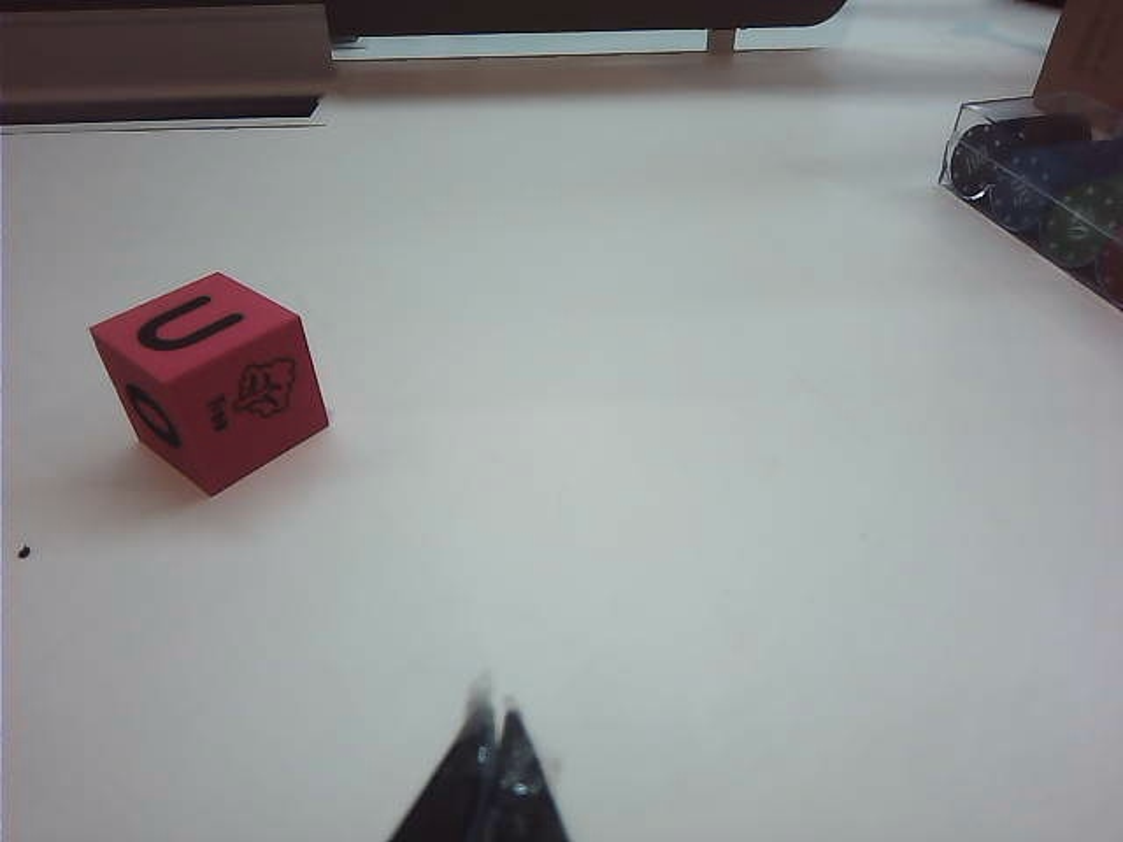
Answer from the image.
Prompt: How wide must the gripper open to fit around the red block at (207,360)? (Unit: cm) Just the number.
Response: 7.1

